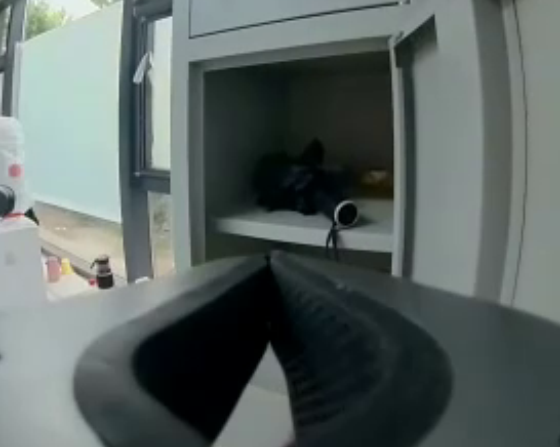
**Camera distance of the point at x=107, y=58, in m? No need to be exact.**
1.3 m

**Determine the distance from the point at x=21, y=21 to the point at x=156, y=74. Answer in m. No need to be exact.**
2.1 m

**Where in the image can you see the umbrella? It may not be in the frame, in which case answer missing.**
x=306, y=181

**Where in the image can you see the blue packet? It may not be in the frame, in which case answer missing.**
missing

